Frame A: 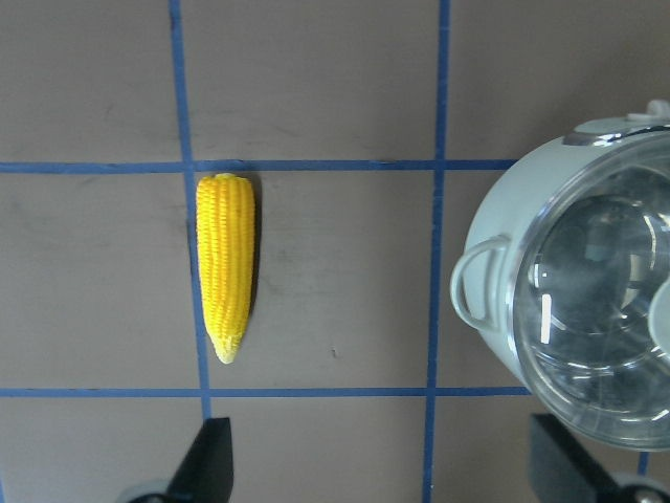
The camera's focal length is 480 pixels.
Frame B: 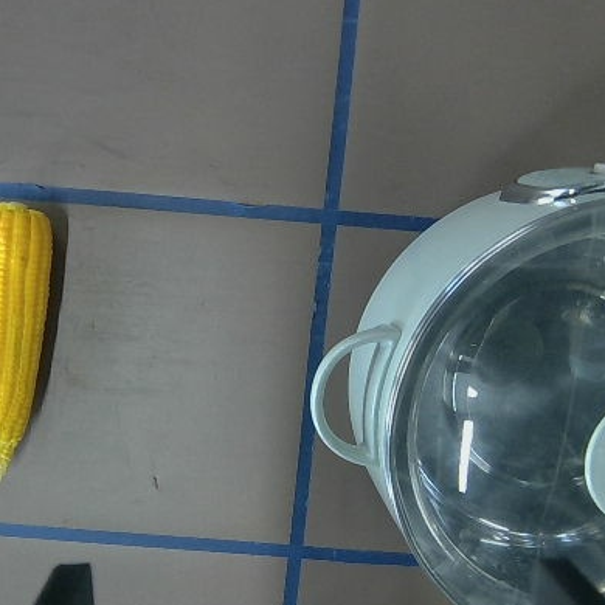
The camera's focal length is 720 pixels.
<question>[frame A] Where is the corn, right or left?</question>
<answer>left</answer>
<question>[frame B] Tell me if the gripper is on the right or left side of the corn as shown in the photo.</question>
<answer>right</answer>
